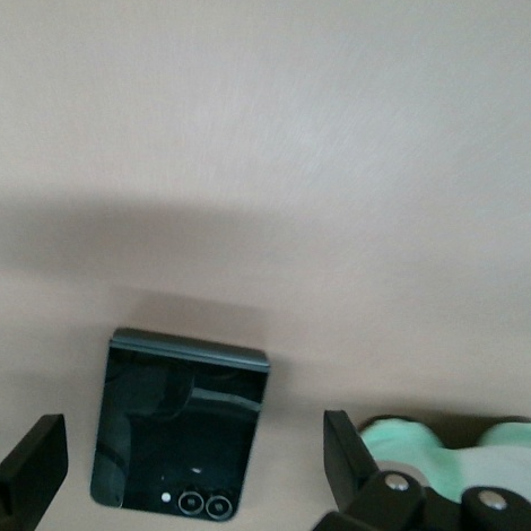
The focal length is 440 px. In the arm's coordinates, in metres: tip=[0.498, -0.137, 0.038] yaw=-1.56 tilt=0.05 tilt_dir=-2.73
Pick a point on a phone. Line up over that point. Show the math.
Phone: pixel (179, 434)
Going straight down, the gripper lands at: (197, 392)
Offset right in the picture ≈ -0.008 m
Offset up in the picture ≈ -0.020 m
Picture right, in the arm's axes = (cos(yaw), sin(yaw)) = (cos(-1.56), sin(-1.56)) = (0.011, -1.000)
Picture up, in the arm's axes = (-sin(yaw), cos(yaw)) = (1.000, 0.011)
Move = offset right × picture right + offset up × picture up = -0.008 × (0.011, -1.000) + (-0.020) × (1.000, 0.011) = (-0.020, 0.008) m
Goal = tip + move = (0.498, -0.137) + (-0.020, 0.008) = (0.478, -0.129) m
Length of the move = √((-0.020)² + 0.008²) = 0.022 m
Lined up before moving (within 0.02 m)? 0.022 ≥ 0.02, so no
